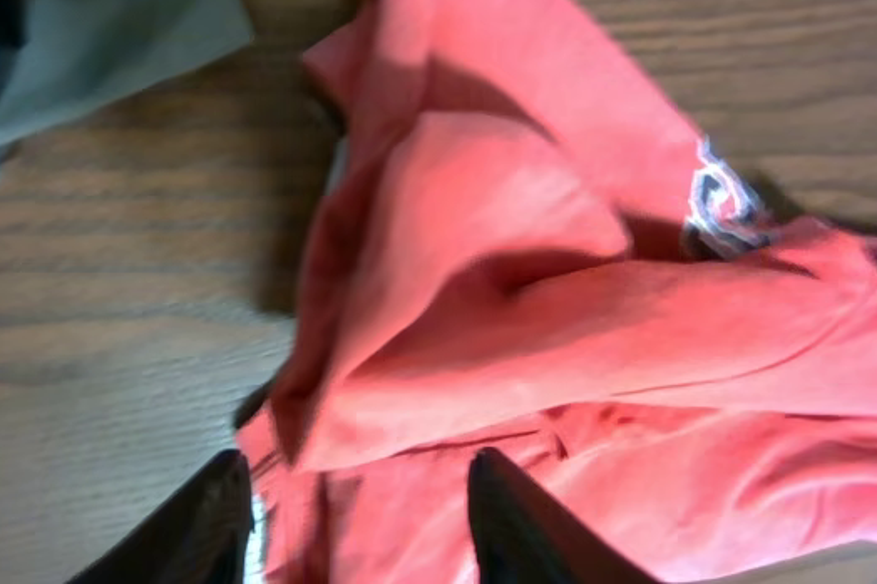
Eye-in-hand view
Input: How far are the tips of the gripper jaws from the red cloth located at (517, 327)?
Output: About 81 mm
